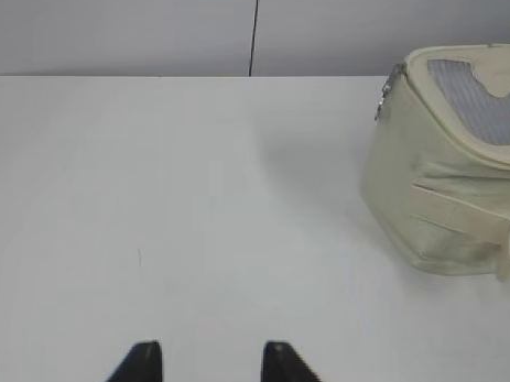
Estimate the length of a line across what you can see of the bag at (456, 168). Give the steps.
Physical size: about 15.4 cm
Endpoints: (456, 46), (456, 274)
Size in the image = 274 - 46 = 228 px
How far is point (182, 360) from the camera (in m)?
0.33
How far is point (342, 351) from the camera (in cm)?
33.9
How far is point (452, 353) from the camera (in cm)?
34.1
